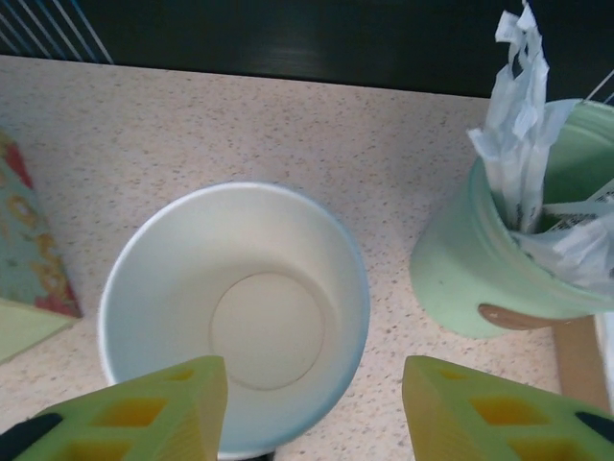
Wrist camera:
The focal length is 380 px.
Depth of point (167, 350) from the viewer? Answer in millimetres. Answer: 149mm
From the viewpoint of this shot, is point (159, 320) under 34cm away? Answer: Yes
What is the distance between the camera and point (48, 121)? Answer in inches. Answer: 15.2in
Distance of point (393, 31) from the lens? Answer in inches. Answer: 13.1in
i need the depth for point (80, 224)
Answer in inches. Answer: 13.6in
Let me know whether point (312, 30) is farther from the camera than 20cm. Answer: Yes
